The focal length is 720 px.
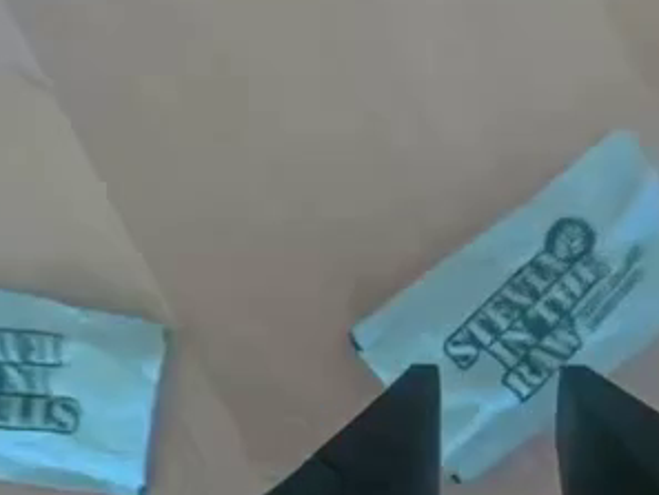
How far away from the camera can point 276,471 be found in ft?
0.426

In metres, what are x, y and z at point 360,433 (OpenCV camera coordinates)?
(0.004, 0.021, 0.082)

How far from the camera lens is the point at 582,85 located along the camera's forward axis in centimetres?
12.6

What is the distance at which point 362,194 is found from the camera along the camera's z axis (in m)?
0.129

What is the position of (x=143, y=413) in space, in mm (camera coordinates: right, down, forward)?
(-32, 30, 131)

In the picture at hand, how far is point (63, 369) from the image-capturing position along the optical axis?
0.133m

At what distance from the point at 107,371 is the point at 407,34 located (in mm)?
80

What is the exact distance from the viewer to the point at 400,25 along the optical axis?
0.424 ft

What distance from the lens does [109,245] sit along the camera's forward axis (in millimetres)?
133

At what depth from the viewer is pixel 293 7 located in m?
0.131

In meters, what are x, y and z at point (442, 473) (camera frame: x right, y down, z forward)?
(0.021, 0.041, 0.127)

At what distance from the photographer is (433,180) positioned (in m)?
0.128

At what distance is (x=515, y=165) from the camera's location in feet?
0.417

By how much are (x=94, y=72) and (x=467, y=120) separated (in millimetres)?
66

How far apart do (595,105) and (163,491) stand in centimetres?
10.4

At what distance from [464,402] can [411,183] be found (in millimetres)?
40

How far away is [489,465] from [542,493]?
11 mm

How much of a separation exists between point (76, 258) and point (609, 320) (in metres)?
0.095
